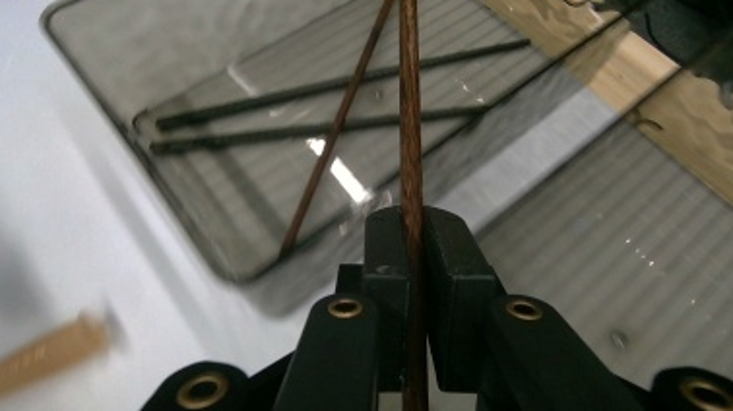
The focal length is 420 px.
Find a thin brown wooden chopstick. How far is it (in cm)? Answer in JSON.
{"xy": [289, 241], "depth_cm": 22.0}
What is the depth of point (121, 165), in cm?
23.7
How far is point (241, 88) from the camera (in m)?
0.260
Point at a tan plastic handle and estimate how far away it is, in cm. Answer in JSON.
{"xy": [76, 340], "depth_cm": 18.3}
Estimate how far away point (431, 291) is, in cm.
8.3
